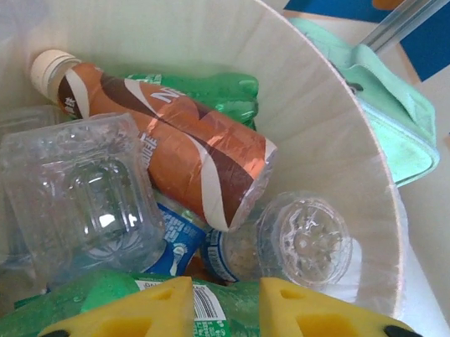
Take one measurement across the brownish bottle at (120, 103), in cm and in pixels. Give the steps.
True span ≈ 14.9 cm
Opposite edges: (43, 52), (259, 195)
Span in pixels = √((259 − 43)² + (195 − 52)²) = 259 px
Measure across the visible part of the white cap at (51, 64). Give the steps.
True span ≈ 2.7 cm
Opposite edges: (35, 86), (62, 51)
Span in pixels = √((62 − 35)² + (86 − 51)²) = 44 px
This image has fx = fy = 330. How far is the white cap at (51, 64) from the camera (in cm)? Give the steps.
Distance from the camera = focal length × true span / span in pixels = 330 × 2.7 / 44 = 20.3 cm
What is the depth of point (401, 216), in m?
0.198
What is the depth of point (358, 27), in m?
0.642
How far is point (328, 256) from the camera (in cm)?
19.5
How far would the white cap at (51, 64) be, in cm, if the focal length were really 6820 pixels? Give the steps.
Distance from the camera = focal length × true span / span in pixels = 6820 × 2.7 / 44 = 418.5 cm
